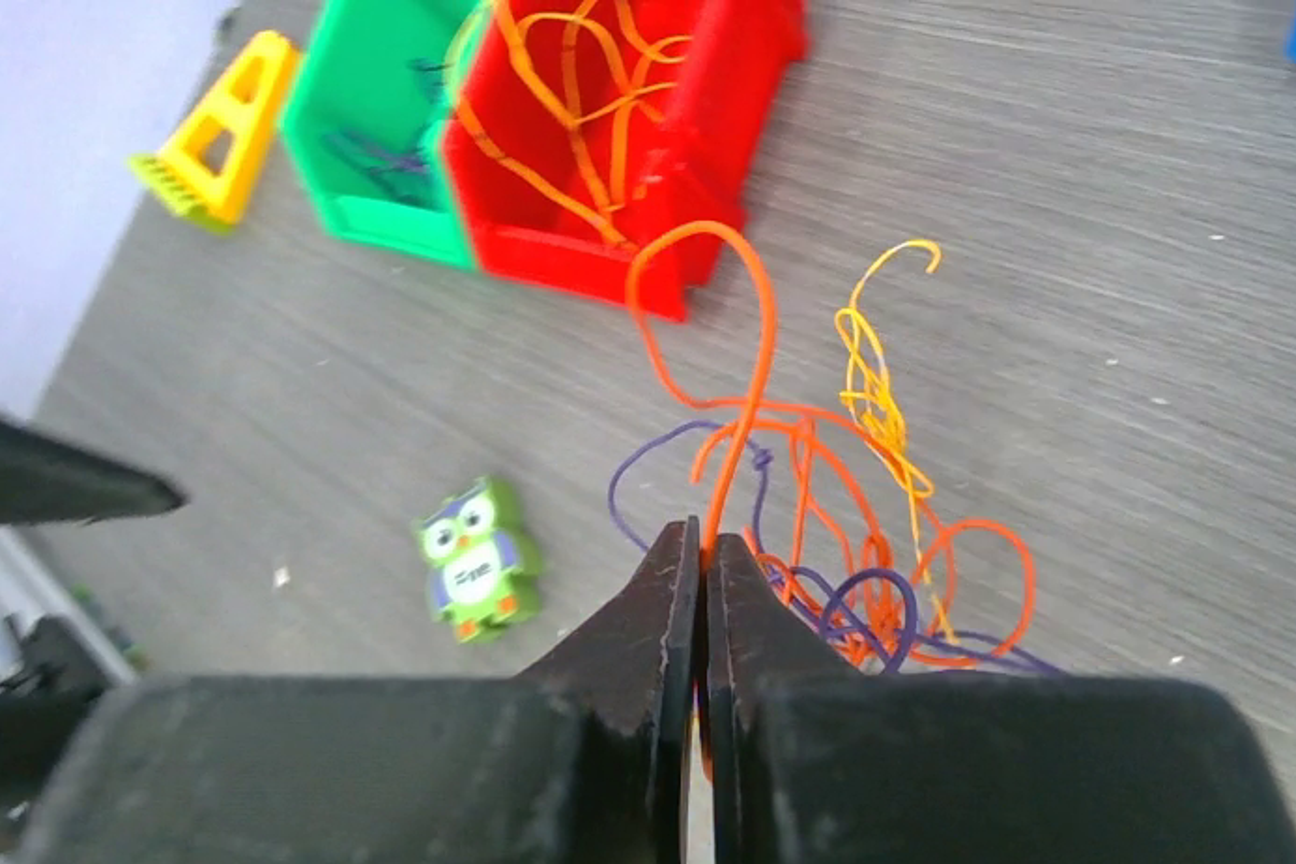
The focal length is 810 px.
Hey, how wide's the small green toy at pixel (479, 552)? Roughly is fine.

around 0.06 m

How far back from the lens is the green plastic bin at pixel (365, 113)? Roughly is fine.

around 0.44 m

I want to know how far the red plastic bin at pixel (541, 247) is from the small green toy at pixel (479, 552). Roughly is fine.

around 0.14 m

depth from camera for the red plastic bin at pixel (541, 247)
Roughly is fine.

around 0.37 m

